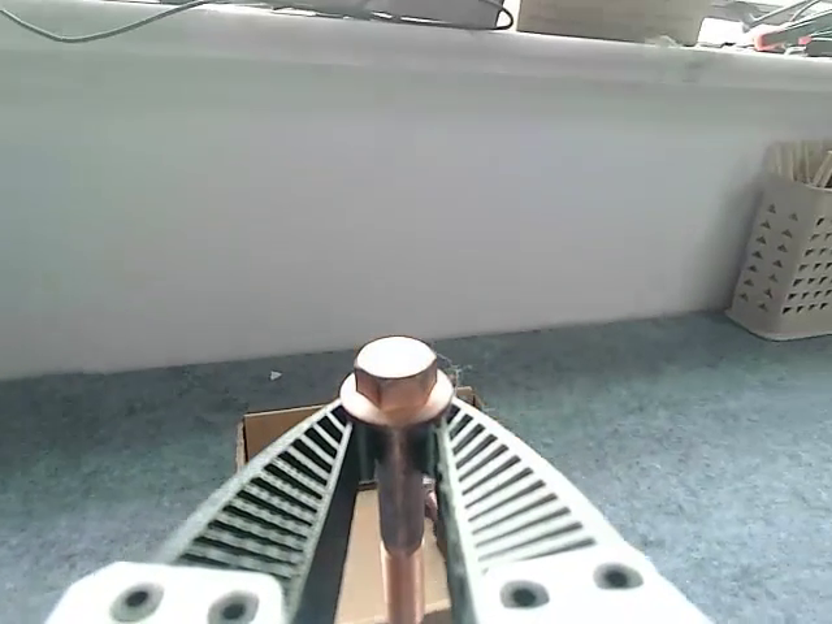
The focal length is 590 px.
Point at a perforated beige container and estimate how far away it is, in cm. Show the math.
Location: (781, 302)
Endpoints: (774, 338), (817, 187)
Span in pixels = sqrt((817 - 774)**2 + (338 - 187)**2) = 157 px
True span ~ 15.4 cm
Depth = focal length * true span / span in pixels = 590 * 15.4 / 157 = 57.9 cm
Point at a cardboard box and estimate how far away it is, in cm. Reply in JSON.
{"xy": [261, 428], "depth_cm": 35.2}
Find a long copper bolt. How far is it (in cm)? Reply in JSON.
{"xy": [397, 390], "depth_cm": 11.6}
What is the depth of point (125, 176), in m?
0.421
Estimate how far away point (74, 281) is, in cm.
44.2
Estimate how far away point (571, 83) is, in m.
0.488
